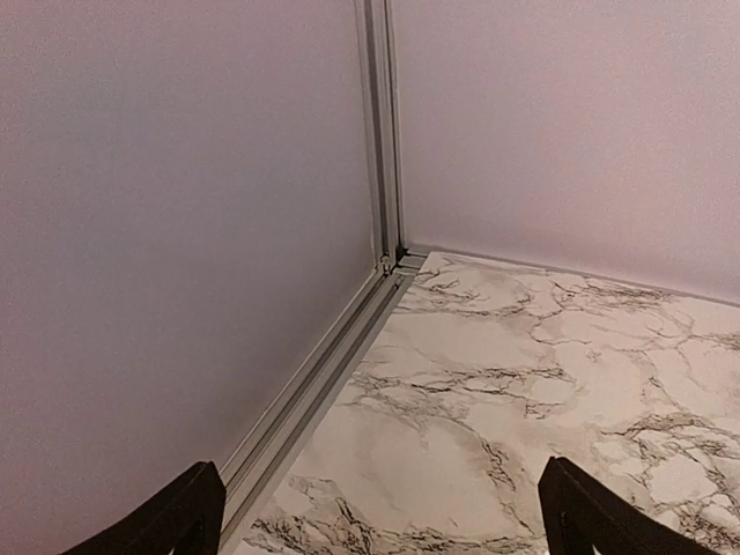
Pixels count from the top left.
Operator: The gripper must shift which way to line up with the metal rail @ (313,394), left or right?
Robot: Left
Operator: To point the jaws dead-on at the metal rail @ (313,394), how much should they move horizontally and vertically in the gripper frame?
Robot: Left 5.2 centimeters, then down 11.5 centimeters
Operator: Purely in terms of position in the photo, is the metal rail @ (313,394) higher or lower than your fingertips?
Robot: Higher
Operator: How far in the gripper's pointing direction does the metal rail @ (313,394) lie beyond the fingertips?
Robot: 17.6 centimeters
